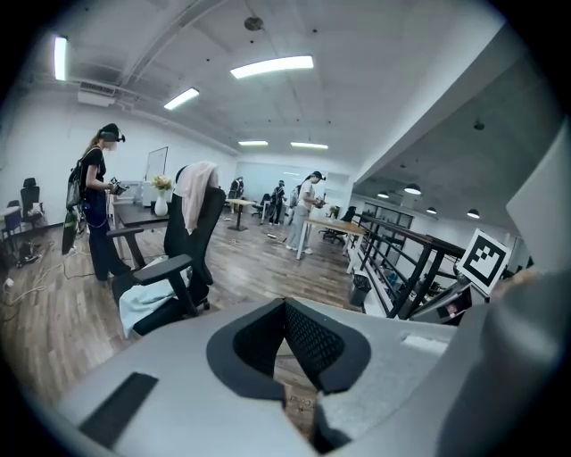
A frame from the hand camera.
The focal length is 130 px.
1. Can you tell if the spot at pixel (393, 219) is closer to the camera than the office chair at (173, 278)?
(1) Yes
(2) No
2
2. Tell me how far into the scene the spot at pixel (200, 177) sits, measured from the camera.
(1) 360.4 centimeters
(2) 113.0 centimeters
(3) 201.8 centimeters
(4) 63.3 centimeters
4
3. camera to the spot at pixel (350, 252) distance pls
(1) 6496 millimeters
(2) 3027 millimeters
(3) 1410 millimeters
2
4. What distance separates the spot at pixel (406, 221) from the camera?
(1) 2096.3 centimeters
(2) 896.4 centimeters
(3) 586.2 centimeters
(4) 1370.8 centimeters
3
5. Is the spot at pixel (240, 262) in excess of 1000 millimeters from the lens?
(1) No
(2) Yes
2
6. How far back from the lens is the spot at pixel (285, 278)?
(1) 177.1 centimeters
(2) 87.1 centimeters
1
